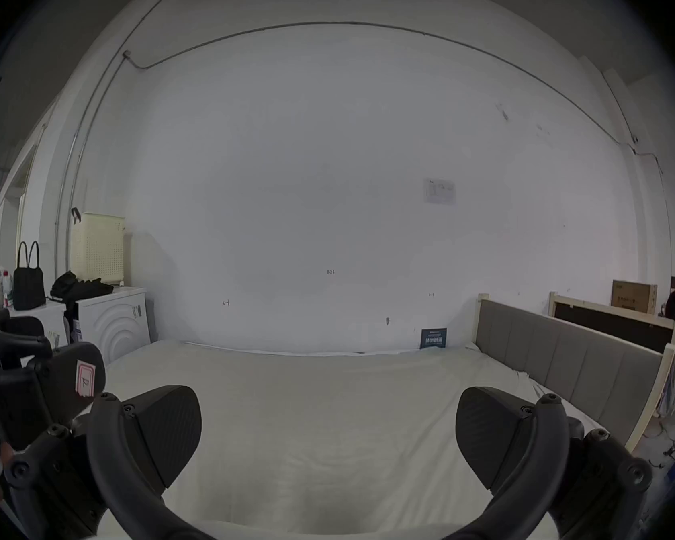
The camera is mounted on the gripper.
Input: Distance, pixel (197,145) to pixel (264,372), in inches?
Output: 60.2 in
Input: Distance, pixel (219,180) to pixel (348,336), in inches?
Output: 50.0 in
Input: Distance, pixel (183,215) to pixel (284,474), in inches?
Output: 59.8 in
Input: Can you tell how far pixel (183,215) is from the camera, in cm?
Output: 126.9 cm
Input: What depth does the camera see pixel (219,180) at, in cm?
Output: 126.5 cm
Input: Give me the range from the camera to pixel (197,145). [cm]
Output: 125.3 cm
